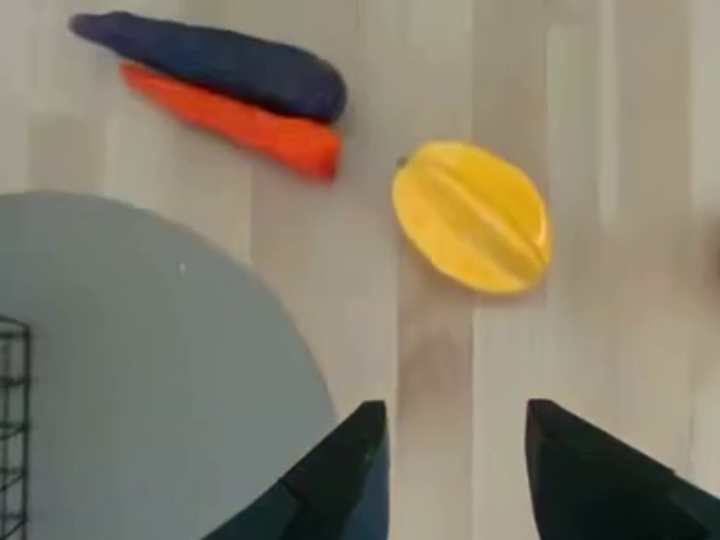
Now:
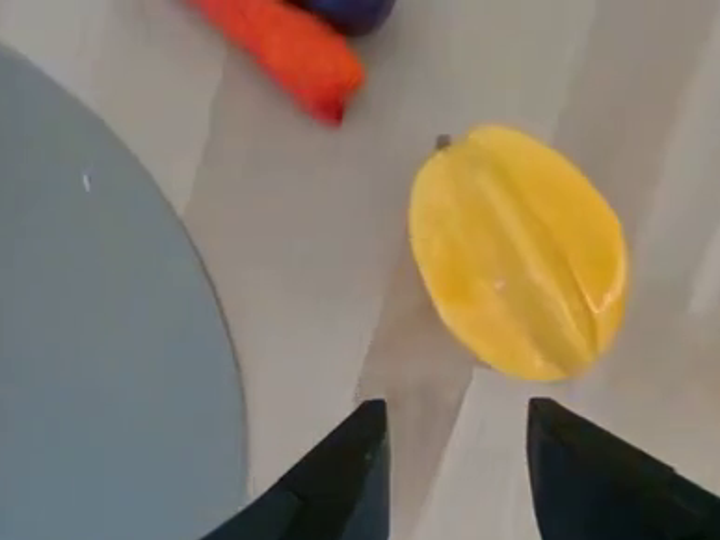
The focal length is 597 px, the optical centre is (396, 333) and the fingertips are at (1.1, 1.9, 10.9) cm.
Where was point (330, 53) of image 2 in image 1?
[318, 138]
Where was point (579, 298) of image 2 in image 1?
[521, 229]
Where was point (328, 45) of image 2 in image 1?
[315, 134]
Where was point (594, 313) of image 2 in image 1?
[536, 244]
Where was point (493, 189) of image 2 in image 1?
[443, 176]
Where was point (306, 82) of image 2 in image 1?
[308, 158]
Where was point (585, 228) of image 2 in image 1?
[510, 189]
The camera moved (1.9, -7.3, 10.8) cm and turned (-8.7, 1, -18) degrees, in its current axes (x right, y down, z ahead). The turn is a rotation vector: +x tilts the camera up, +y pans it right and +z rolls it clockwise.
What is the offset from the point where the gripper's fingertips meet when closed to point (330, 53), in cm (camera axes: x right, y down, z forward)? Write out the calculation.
Same point in image 1: (318, 138)
Lens distortion: small
Corrected for the turn = (318, 138) rotated by (8.7, -1, 18) degrees = (385, 15)
Shift in x = 385 - 330 = 55 px
Pixels from centre = 385 - 396 = -11 px
Depth = (focal length * move right - pixels from centre * move ahead) / shift = (597 * 1.9 - (-11) * 10.8) / 55 = (1134.3 - (-118.8)) / 55 = 1253.1 / 55 = 22.8 cm
Right of the camera ≈ -2.5 cm
Down from the camera ≈ -10.8 cm
Offset = (right, down, depth) - fingertips = (-2.5, -10.8, 22.8) - (1.1, 1.9, 10.9) = (-3.6, -12.7, 11.9) cm
If I closed now, would that point be between the fingertips? no
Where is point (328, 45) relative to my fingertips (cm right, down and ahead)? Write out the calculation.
Same point in image 1: (315, 134)
Lens distortion: small
Corrected for the turn = (315, 134) rotated by (8.7, -1, 18) degrees = (384, 9)
Shift in x = 384 - 328 = 56 px
Pixels from centre = 384 - 396 = -12 px
Depth = (focal length * move right - pixels from centre * move ahead) / shift = (597 * 1.9 - (-12) * 10.8) / 56 = (1134.3 - (-129.6)) / 56 = 1263.9 / 56 = 22.6 cm
Right of the camera = (x - centre x) * depth / focal length = (328 - 396) * 22.6 / 597 = -2.6 cm
Down from the camera = (y - centre y) * depth / focal length = (45 - 333) * 22.6 / 597 = -10.9 cm
Offset = (right, down, depth) - fingertips = (-2.6, -10.9, 22.6) - (1.1, 1.9, 10.9) = (-3.7, -12.8, 11.7) cm
If I closed now, would that point be between the fingertips? no
